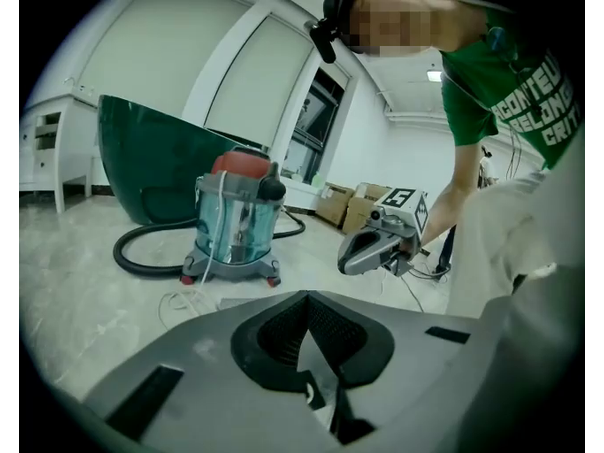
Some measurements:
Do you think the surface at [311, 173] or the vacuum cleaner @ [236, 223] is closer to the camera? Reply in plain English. The vacuum cleaner @ [236, 223] sits closer.
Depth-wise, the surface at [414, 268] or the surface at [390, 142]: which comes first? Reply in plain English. Pretty sure it's the surface at [414, 268].
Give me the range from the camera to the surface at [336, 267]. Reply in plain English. I'd estimate 77.1 centimetres.
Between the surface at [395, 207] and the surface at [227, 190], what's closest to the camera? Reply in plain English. The surface at [395, 207], by the look of it.
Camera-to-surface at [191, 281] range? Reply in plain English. 34.4 centimetres from the camera.
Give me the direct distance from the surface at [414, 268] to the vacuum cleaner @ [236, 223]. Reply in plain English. 152.0 centimetres or so.
